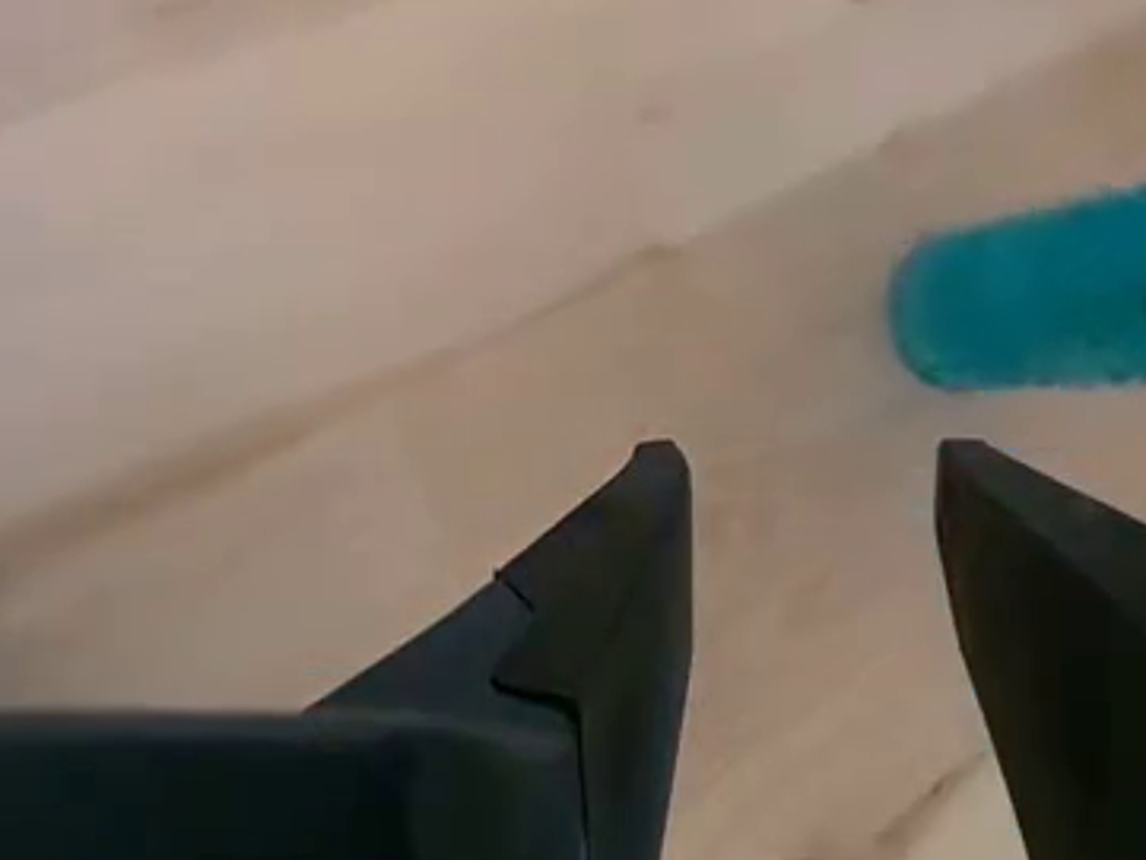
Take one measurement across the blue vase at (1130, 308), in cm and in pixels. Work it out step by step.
True size ≈ 5.0 cm
Edge pixels: (1108, 195), (1145, 382)
Apparent size = √((1145 - 1108)² + (382 - 195)²) = 191 px
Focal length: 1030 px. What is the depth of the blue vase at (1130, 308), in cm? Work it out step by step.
Distance = focal length × true size / apparent size = 1030 × 5.0 / 191 = 27.0 cm
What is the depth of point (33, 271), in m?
0.231
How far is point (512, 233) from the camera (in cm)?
28.2
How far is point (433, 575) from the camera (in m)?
0.264
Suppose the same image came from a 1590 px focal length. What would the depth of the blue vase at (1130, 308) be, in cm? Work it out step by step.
Distance = focal length × true size / apparent size = 1590 × 5.0 / 191 = 41.6 cm
